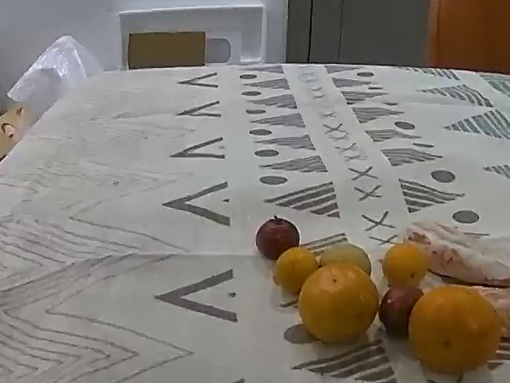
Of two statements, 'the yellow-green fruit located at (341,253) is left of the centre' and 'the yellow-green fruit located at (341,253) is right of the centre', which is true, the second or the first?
the second
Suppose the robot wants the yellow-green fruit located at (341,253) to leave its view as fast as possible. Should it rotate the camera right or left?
left
